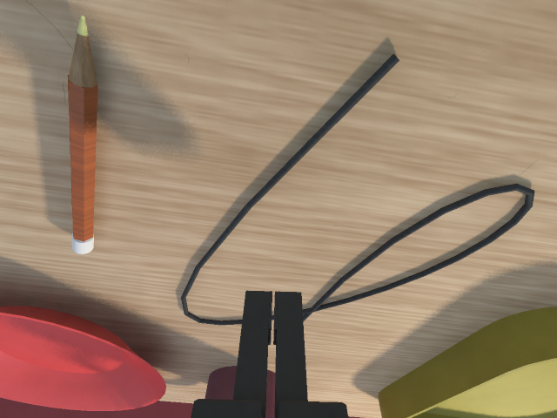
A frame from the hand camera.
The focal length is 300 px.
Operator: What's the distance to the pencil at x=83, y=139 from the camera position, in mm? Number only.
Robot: 109
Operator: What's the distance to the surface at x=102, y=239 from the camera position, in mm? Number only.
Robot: 157
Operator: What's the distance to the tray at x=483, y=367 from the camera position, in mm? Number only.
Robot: 198
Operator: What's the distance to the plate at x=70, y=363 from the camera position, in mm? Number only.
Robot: 258
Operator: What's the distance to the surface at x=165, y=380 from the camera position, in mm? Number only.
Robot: 290
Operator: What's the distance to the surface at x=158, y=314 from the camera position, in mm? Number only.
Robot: 207
